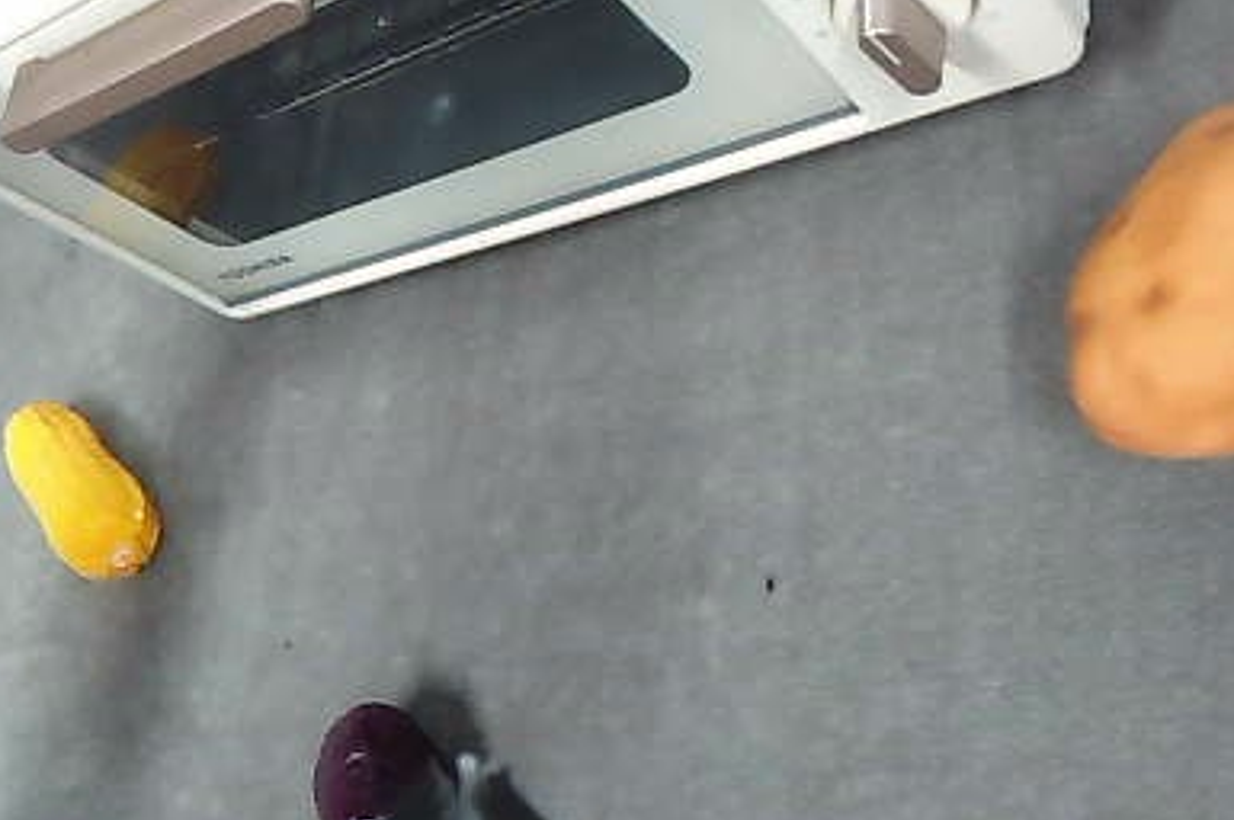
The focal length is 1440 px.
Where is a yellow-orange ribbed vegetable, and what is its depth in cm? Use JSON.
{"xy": [97, 514], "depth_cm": 63.0}
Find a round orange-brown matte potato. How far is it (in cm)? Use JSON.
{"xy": [1229, 286], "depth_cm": 33.5}
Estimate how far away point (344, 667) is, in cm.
55.6
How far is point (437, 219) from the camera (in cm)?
52.1
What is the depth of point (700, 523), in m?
0.472
